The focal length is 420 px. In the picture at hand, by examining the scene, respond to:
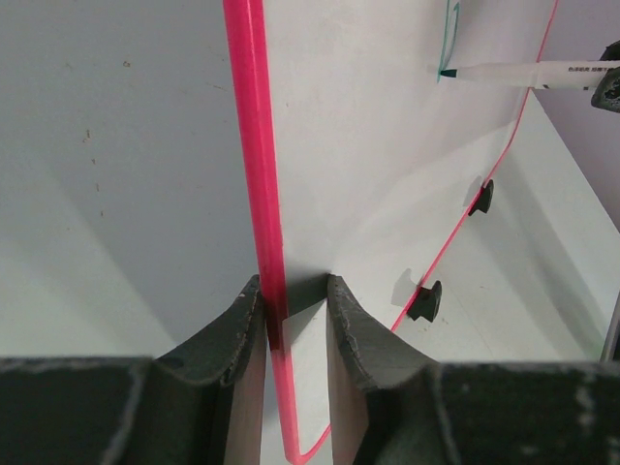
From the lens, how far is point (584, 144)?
0.65m

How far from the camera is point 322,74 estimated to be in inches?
3.90

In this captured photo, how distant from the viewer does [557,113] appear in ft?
2.15

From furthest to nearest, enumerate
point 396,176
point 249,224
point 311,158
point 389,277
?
point 249,224 > point 389,277 > point 396,176 > point 311,158

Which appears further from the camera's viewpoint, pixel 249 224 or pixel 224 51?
pixel 224 51

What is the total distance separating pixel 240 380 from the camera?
0.06 m

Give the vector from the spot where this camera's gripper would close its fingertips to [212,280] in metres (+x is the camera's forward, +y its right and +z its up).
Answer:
(0.088, -0.052, -0.008)

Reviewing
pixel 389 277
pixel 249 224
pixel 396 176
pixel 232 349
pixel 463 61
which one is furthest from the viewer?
pixel 249 224

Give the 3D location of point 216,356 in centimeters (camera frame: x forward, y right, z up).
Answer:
(7.8, -1.8, -2.3)

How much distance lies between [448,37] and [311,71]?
0.10 m

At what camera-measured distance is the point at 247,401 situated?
7.0 centimetres

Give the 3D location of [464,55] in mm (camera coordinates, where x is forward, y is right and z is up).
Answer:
(193, 71, 82)

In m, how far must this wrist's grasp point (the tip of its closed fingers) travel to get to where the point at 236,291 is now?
0.10

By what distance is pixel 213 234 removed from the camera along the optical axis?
24.7 cm

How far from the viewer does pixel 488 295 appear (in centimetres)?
38.8

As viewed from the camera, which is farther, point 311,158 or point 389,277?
point 389,277

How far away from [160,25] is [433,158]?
202 mm

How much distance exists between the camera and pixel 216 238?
0.25 m

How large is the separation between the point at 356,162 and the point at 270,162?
0.150ft

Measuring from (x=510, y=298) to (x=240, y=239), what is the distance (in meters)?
0.29

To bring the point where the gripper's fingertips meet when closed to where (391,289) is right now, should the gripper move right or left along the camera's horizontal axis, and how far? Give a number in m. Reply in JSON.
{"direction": "right", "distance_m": 0.049}

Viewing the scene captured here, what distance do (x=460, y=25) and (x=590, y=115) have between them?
1.929ft

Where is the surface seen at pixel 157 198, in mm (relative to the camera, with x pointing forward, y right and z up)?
(235, -86, 19)

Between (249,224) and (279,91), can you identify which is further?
(249,224)

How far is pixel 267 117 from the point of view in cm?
8.9

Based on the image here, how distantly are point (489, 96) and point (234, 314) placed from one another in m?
0.24

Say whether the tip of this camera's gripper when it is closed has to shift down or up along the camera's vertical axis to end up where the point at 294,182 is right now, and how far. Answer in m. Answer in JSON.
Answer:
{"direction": "up", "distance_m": 0.032}
